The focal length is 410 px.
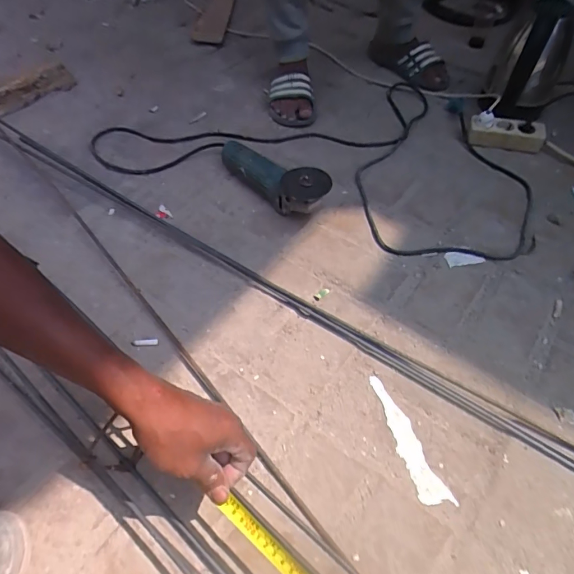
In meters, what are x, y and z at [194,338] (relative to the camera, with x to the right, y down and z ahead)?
(-0.138, 0.077, 0.612)

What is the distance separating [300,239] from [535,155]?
0.502 meters

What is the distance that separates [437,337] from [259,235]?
0.345m

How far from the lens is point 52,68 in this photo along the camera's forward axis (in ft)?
3.130

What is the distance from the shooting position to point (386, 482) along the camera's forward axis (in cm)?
49.2

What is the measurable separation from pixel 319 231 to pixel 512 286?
324mm

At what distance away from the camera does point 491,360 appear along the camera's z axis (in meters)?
0.588

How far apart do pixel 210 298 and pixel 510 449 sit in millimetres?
464

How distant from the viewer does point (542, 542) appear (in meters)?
0.455

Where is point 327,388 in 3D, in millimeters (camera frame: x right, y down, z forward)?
(55, 139, 564)

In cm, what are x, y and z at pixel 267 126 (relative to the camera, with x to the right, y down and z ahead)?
(-4.3, -35.4, 91.1)

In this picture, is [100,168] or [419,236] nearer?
[419,236]

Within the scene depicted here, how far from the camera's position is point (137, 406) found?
0.326m

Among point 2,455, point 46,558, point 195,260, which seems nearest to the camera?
point 46,558

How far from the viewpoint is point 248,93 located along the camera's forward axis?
97.9 cm

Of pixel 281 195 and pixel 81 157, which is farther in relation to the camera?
pixel 81 157

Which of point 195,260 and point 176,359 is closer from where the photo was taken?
point 176,359

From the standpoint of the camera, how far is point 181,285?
0.673m

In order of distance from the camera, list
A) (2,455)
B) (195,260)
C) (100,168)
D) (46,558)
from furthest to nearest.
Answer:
1. (100,168)
2. (195,260)
3. (2,455)
4. (46,558)

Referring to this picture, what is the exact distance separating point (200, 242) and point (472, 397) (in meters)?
0.483

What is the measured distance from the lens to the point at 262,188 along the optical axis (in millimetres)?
766

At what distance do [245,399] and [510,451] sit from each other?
1.120 ft

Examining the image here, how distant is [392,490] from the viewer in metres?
0.487
